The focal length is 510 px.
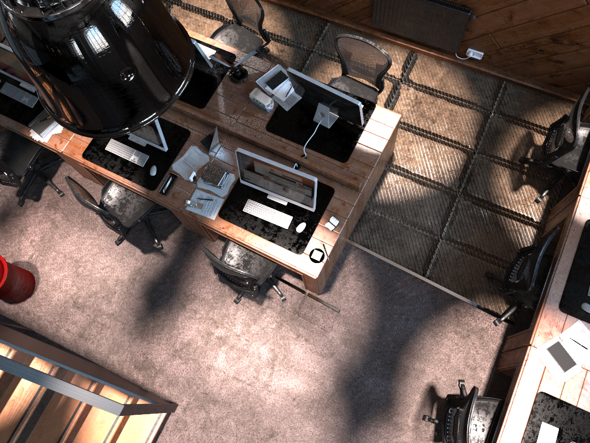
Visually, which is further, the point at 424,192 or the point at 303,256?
the point at 424,192

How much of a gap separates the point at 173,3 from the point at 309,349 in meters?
4.51

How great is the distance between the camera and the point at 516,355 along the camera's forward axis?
421 centimetres

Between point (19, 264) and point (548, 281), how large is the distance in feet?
16.7

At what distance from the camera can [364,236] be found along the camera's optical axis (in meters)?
5.15

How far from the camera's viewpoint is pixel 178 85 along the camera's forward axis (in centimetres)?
137

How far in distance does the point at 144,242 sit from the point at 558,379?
3956 millimetres

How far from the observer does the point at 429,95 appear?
5.62m

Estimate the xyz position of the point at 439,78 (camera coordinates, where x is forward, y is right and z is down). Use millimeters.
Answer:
(5678, 1610, -1591)

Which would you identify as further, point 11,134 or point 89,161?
point 11,134

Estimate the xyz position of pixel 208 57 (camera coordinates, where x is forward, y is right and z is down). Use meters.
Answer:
(5.09, -0.86, -1.63)

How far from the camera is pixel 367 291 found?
4.95 metres

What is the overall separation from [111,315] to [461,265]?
3485 mm

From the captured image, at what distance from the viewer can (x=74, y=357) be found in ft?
15.3

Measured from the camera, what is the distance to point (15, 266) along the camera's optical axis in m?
5.03

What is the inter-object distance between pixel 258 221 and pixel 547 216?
2.88m

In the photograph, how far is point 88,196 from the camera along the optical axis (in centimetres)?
464

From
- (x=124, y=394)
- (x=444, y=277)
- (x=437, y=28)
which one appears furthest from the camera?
(x=437, y=28)

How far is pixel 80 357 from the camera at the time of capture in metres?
4.96

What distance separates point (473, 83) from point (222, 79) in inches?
108

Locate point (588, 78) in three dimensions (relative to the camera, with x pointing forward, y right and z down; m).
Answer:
(5.12, 2.94, -1.44)

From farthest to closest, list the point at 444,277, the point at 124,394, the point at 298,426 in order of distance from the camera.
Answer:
the point at 444,277
the point at 298,426
the point at 124,394
